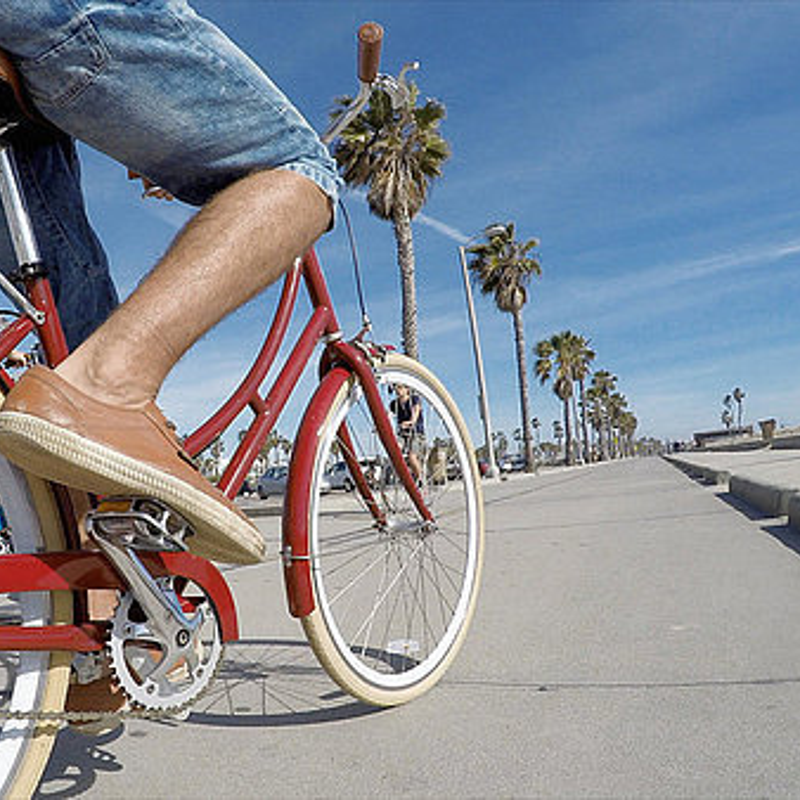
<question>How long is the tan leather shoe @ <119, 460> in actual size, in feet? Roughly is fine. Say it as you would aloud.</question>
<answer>One foot.</answer>
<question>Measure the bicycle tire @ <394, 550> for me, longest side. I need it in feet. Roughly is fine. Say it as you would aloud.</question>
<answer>Two feet.</answer>
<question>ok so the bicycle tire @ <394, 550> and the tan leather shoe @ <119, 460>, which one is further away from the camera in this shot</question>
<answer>The bicycle tire.</answer>
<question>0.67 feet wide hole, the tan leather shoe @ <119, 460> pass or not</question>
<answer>Yes.</answer>
